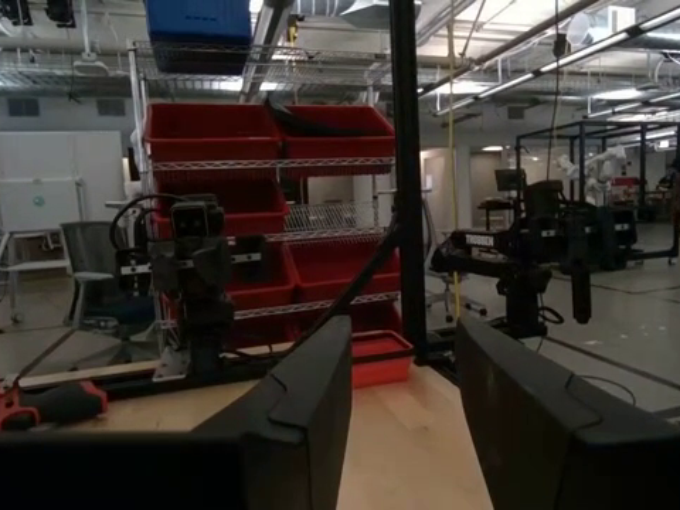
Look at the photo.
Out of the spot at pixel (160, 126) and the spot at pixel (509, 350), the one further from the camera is the spot at pixel (160, 126).
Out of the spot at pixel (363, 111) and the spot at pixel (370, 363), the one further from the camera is the spot at pixel (363, 111).
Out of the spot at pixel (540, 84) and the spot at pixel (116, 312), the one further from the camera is the spot at pixel (540, 84).
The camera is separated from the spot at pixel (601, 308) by 3.99m.
